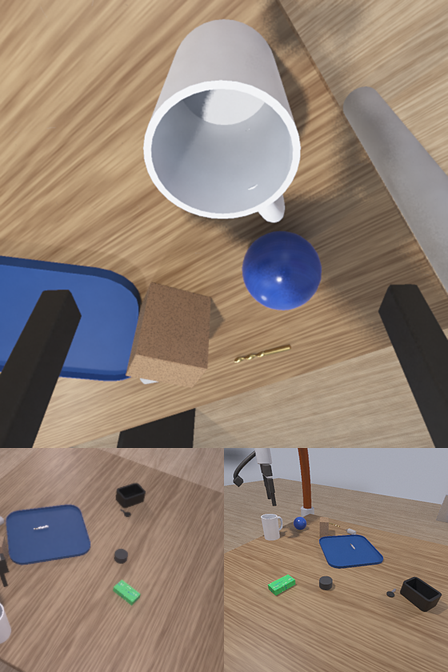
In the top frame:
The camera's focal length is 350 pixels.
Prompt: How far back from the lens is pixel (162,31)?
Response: ~20.9 centimeters

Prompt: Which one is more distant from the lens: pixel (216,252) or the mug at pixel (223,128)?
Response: pixel (216,252)

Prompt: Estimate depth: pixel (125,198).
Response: ~29.2 centimeters

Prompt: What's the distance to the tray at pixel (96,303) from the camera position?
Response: ~38.5 centimeters

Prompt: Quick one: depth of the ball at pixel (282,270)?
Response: ~26.7 centimeters

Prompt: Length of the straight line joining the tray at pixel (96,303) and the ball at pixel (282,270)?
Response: ~22.5 centimeters

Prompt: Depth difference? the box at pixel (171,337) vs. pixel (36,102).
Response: ~8.9 centimeters

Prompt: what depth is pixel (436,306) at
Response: ~38.7 centimeters

